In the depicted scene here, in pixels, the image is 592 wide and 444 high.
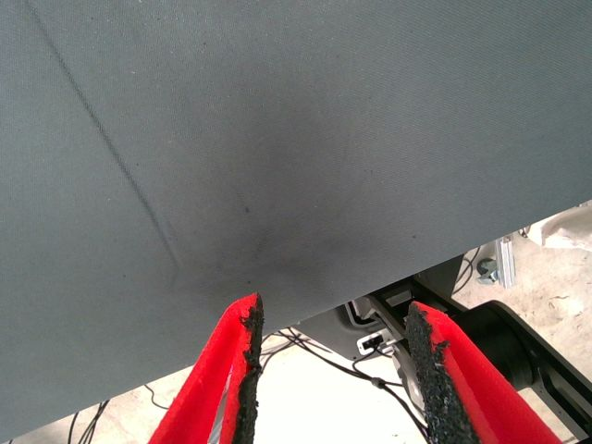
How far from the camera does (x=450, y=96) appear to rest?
19.5cm

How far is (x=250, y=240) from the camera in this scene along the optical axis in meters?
0.20

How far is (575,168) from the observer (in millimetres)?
228

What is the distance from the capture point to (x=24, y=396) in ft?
0.69

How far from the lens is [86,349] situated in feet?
0.68

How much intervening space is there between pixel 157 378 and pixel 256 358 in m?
0.18

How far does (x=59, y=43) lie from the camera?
151 mm

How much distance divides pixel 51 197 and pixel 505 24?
247 millimetres

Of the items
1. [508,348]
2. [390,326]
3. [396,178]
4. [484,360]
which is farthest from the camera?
[390,326]

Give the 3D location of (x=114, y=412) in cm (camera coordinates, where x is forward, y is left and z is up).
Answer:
(123.5, 65.3, -64.8)

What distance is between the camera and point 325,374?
1297mm

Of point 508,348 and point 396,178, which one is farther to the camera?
point 508,348

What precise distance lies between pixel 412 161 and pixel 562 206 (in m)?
0.12

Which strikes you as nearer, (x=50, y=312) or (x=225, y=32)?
(x=225, y=32)

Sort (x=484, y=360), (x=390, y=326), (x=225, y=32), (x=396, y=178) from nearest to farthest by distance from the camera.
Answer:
(x=484, y=360), (x=225, y=32), (x=396, y=178), (x=390, y=326)

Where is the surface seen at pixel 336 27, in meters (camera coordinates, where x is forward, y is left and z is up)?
(0.171, -0.016, 0.095)

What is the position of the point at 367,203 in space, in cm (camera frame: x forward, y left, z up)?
(20.8, -3.8, 1.3)

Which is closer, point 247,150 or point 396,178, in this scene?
point 247,150

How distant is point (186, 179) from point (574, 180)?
0.792 feet

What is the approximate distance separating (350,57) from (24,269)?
198mm

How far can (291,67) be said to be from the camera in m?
0.17

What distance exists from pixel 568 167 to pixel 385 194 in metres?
0.12

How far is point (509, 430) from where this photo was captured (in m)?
0.06
